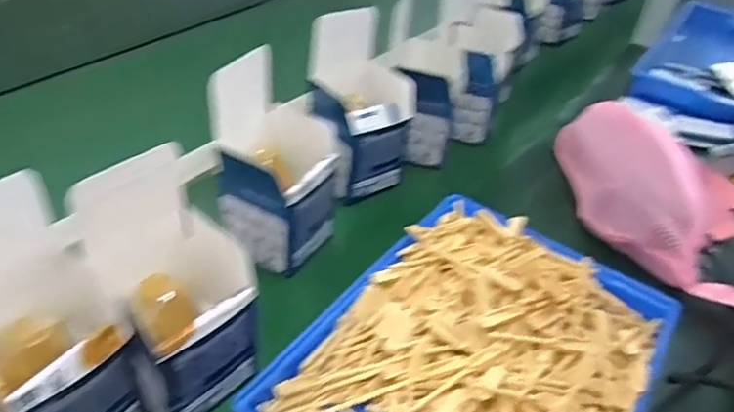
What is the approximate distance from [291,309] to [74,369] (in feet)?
0.851

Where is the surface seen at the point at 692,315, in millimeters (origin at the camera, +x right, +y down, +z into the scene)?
(307, 104, 579)

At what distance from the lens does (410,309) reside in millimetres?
512

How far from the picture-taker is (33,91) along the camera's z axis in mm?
1278

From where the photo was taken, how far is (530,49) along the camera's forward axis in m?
1.047

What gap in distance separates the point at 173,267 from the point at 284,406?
13.1 cm

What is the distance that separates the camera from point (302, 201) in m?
0.535

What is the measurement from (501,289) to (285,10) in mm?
965

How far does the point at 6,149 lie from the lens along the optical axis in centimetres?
127.2

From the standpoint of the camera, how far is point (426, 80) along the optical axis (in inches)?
26.40

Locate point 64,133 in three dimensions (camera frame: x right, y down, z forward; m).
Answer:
(-0.669, -0.161, 1.342)

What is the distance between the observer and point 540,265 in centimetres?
56.5

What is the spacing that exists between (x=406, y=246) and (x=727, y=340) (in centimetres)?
31.0

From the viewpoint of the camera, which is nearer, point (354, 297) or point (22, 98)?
point (354, 297)

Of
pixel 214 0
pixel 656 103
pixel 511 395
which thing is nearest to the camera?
pixel 511 395

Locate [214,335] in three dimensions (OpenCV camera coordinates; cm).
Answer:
(-10.4, 8.8, 41.4)

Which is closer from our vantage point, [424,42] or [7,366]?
[7,366]

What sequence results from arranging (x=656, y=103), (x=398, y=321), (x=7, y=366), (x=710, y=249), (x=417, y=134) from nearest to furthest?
(x=7, y=366) < (x=398, y=321) < (x=710, y=249) < (x=417, y=134) < (x=656, y=103)

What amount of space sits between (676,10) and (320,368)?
0.910 metres

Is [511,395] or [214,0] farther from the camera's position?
[214,0]

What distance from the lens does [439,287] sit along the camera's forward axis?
0.517 metres

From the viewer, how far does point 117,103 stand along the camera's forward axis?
53.67 inches

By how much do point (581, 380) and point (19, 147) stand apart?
124.8 centimetres
